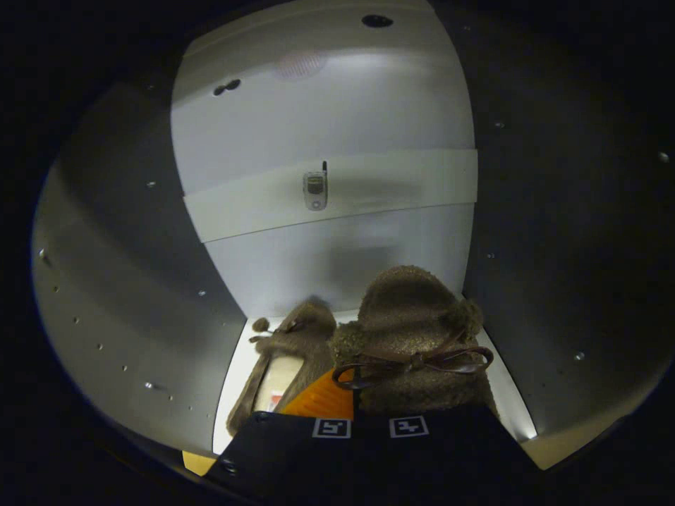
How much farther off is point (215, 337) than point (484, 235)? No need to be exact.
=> 38 mm.
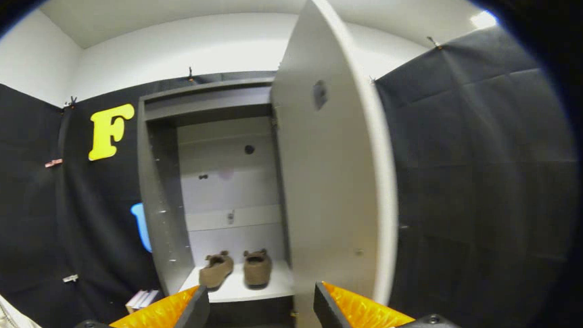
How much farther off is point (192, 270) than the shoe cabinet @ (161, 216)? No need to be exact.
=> 143 mm.
